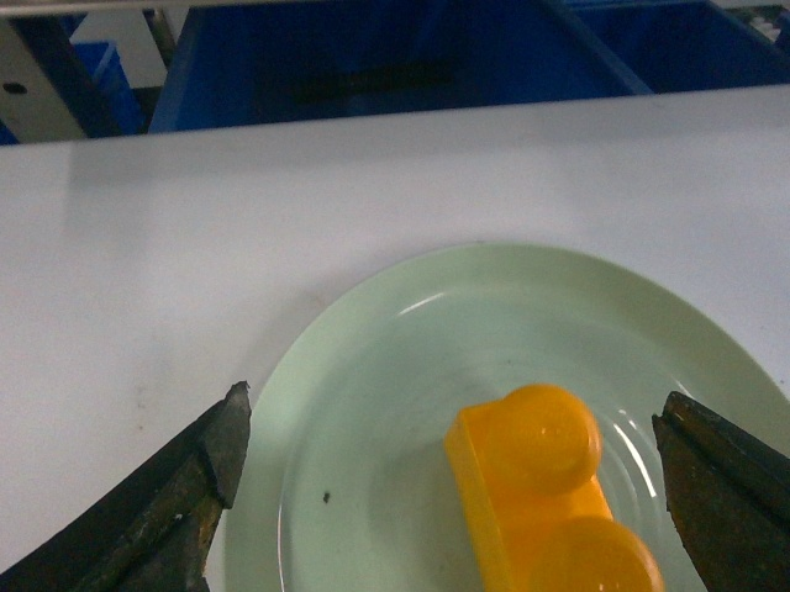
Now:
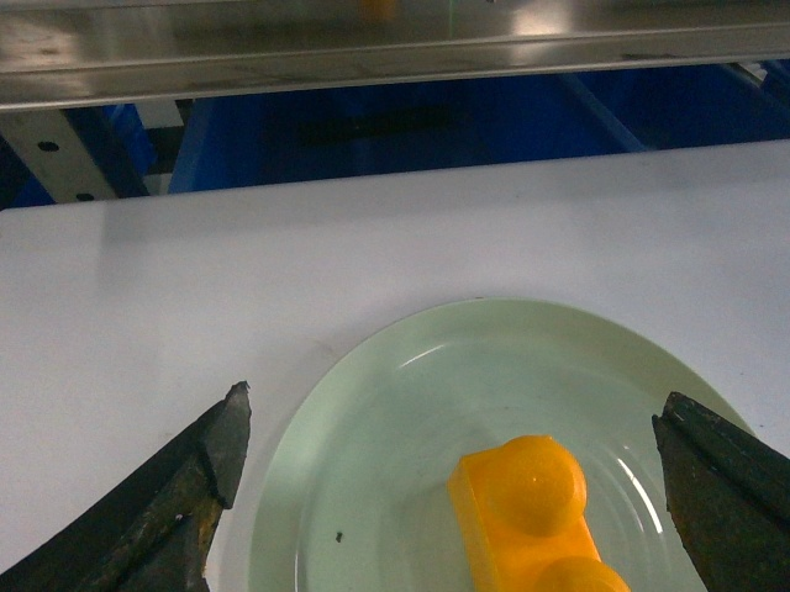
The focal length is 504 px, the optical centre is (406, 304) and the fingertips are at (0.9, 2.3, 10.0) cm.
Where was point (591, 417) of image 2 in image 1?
[600, 371]
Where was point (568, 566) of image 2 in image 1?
[580, 527]
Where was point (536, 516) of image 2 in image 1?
[544, 472]
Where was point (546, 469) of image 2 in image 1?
[556, 420]
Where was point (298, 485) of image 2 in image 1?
[281, 443]
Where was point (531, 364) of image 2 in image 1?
[535, 314]
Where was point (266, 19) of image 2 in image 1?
out of view
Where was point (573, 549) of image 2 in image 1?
[584, 508]
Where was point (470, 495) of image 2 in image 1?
[470, 451]
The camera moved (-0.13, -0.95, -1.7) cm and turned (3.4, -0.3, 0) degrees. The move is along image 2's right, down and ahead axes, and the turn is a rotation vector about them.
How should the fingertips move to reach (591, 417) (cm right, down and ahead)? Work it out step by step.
Same point in image 1: (600, 371)
Lens distortion: small
Corrected for the turn = (600, 371) rotated by (-3.4, 0.3, 0) degrees = (605, 402)
Disparity in y = 402 - 417 = -15 px
Pixels from centre = 402 - 304 = 98 px
Depth = (focal length * move down - pixels from centre * move ahead) / disparity = (504 * (-0.95) - 98 * (-1.7)) / (-15) = (-478.8 - (-166.6)) / (-15) = -312.2 / (-15) = 20.8 cm
Right of the camera = (x - centre x) * depth / focal length = (591 - 406) * 20.8 / 504 = 7.6 cm
Down from the camera = (y - centre y) * depth / focal length = (417 - 304) * 20.8 / 504 = 4.7 cm
Offset = (right, down, depth) - fingertips = (7.6, 4.7, 20.8) - (0.9, 2.3, 10.0) = (6.7, 2.4, 10.8) cm
Between the fingers? no
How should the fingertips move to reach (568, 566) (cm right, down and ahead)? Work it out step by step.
Same point in image 1: (580, 527)
Lens distortion: small
Corrected for the turn = (580, 527) rotated by (-3.4, 0.3, 0) degrees = (588, 564)
Disparity in x = 588 - 568 = 20 px
Pixels from centre = 588 - 406 = 182 px
Depth = (focal length * move right - pixels from centre * move ahead) / disparity = (504 * (-0.13) - 182 * (-1.7)) / 20 = (-65.52 - (-309.4)) / 20 = 243.88 / 20 = 12.2 cm
Right of the camera = (x - centre x) * depth / focal length = (568 - 406) * 12.2 / 504 = 3.9 cm
Down from the camera = (y - centre y) * depth / focal length = (566 - 304) * 12.2 / 504 = 6.3 cm
Offset = (right, down, depth) - fingertips = (3.9, 6.3, 12.2) - (0.9, 2.3, 10.0) = (3.0, 4.0, 2.2) cm
Between the fingers? no
